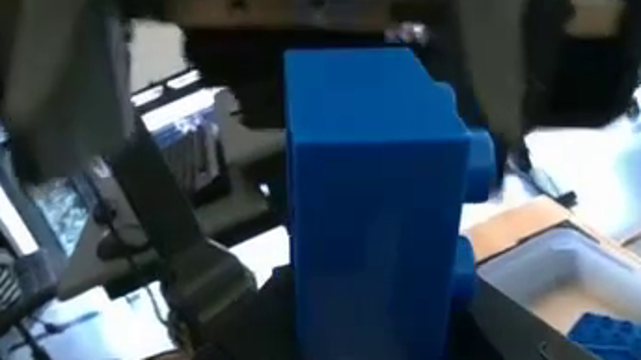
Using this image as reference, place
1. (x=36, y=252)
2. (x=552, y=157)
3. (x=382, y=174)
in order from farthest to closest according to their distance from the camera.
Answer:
(x=552, y=157), (x=36, y=252), (x=382, y=174)

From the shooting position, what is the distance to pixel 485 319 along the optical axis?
3.21 inches

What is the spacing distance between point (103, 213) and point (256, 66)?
40.92 inches

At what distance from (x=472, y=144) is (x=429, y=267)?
0.64 inches

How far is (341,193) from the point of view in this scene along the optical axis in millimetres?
71

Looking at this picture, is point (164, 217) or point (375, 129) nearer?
point (375, 129)

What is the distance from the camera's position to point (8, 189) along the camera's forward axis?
10.923ft

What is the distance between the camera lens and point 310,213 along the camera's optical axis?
72 mm

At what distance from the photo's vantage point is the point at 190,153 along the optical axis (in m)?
1.159

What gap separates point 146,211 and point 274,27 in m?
0.395

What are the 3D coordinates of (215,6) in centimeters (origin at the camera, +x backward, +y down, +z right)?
(-15.2, -4.3, -2.6)

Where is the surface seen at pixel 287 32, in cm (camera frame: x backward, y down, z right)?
(-15.8, -3.8, -0.9)

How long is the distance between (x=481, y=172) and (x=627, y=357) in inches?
18.55

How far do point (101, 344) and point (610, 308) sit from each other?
222.5 centimetres

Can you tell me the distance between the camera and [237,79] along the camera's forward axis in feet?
0.535

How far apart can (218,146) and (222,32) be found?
37.59 inches

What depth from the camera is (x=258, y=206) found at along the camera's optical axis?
939mm

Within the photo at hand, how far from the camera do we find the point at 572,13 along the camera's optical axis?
0.150m

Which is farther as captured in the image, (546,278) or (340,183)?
(546,278)

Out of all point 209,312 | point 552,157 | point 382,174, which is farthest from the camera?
point 552,157

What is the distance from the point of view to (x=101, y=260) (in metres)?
0.963

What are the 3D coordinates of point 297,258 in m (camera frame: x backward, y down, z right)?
(-0.076, 0.010, -0.003)

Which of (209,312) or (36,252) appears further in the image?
(36,252)
